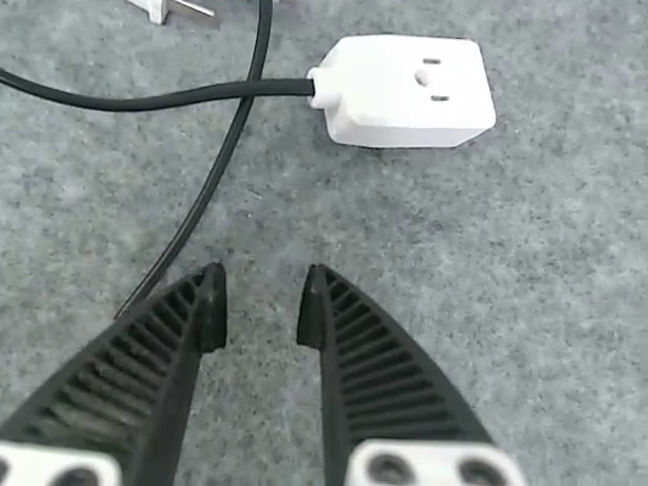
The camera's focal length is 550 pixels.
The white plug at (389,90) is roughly 3.3 cm across.
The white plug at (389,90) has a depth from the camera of 15.7 cm.
